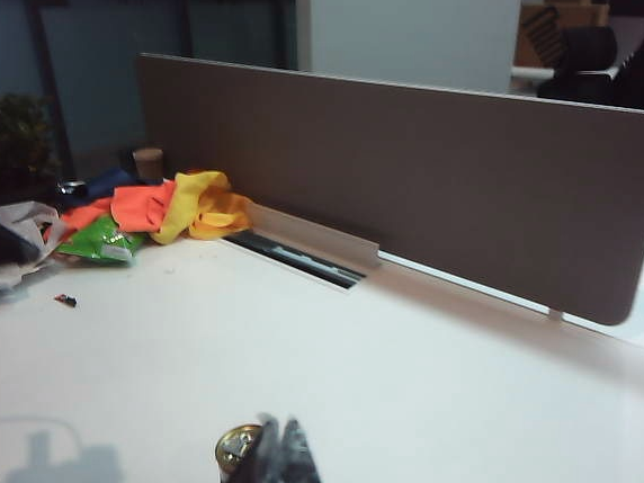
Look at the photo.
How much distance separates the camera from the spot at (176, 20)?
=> ~337.8 centimeters
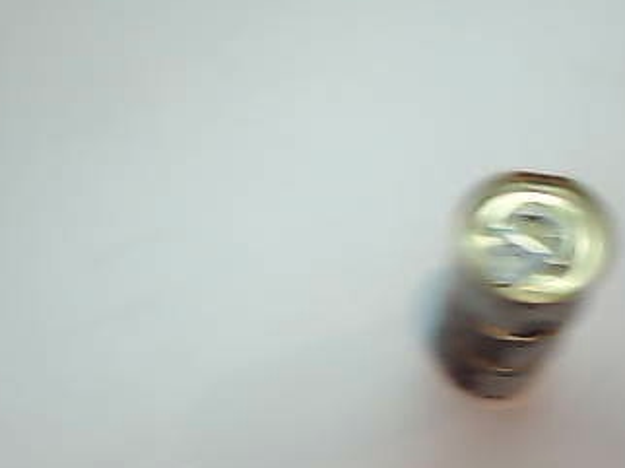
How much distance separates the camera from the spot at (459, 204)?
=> ~45.9 centimeters
